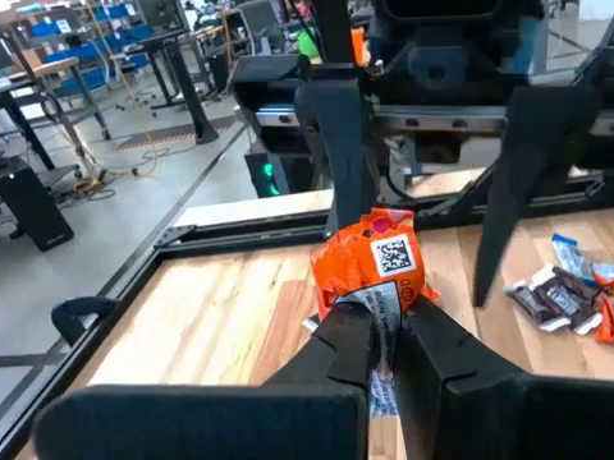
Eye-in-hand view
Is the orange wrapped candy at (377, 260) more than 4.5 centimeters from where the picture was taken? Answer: Yep
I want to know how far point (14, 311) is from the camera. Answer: 261.4 centimeters
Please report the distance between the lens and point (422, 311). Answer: 8.4 centimeters
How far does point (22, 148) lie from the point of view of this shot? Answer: 417.9 centimeters
